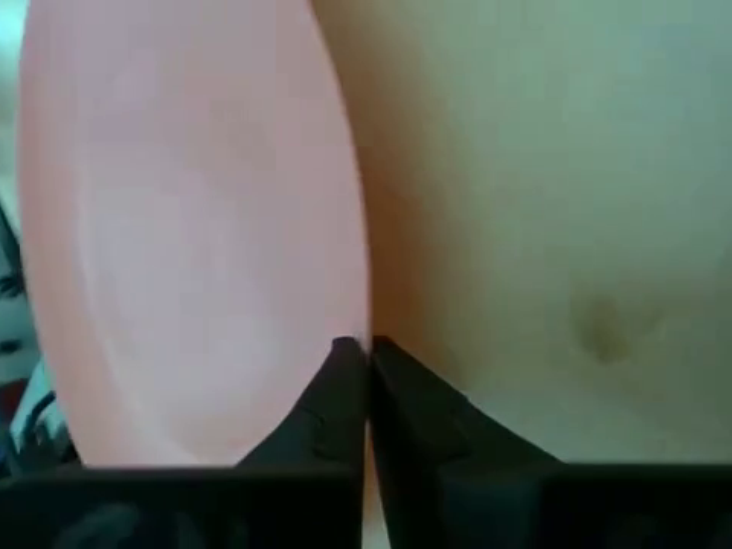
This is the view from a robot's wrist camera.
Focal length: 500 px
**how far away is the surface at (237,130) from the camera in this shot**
Depth: 0.141 m.

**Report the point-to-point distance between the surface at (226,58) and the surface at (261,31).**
I get 0.018 m.

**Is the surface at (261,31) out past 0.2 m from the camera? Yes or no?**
no

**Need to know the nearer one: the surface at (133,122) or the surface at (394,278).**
The surface at (394,278) is in front.

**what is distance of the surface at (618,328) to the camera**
Roughly 0.089 m.

